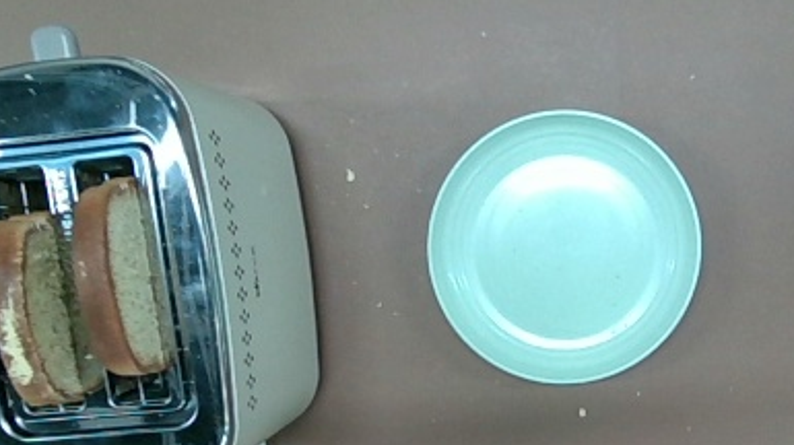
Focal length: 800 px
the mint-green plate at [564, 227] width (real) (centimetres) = 19.7
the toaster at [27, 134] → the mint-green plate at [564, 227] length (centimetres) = 34.5
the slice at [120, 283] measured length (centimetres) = 10.0
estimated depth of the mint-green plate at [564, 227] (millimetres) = 597
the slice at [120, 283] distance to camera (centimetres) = 40.9
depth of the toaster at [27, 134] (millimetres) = 435
